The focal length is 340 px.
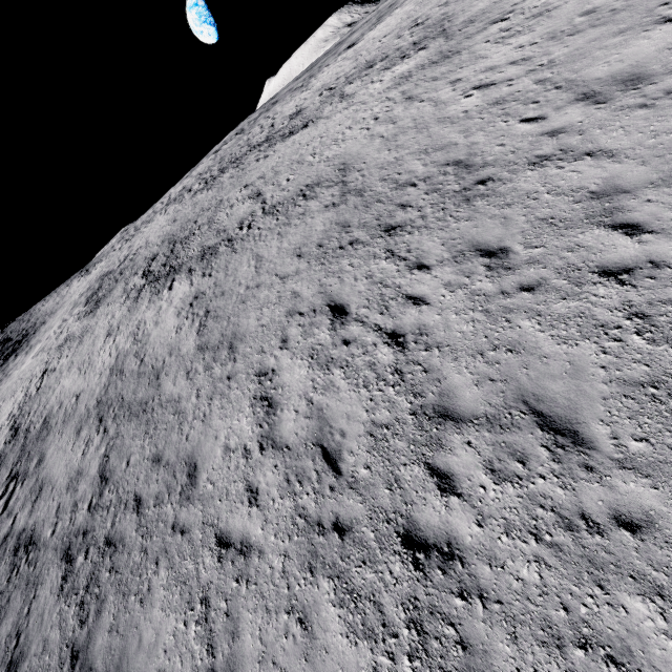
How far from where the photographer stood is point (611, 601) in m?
3.93

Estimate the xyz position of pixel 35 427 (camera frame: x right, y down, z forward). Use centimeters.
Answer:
(-1490, 455, 1664)

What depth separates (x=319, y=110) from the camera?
24.3 meters

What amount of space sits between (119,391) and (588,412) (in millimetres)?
15686

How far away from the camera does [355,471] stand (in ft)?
21.2

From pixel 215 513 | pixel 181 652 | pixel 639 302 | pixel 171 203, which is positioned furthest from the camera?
pixel 171 203

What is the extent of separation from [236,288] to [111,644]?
35.7ft

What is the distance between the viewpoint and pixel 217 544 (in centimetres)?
708

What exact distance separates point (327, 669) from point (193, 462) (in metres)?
5.66

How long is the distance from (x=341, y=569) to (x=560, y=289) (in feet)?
20.9

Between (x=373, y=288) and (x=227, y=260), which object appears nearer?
(x=373, y=288)

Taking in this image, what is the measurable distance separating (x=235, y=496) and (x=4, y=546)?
33.5 feet

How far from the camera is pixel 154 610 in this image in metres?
6.90

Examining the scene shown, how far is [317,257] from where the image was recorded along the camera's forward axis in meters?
11.8

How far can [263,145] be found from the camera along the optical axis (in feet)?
97.2

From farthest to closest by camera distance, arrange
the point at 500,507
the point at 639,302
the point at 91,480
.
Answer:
the point at 91,480 → the point at 639,302 → the point at 500,507

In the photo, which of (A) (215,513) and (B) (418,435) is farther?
(A) (215,513)

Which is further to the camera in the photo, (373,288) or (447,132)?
(447,132)

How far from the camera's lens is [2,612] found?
926 cm

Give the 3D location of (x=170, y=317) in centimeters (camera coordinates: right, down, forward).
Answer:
(-784, -87, 1593)

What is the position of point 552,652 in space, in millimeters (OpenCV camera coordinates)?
(2537, 3704, 3932)

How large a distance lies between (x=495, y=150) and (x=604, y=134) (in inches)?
102

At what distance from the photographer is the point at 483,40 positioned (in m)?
14.2
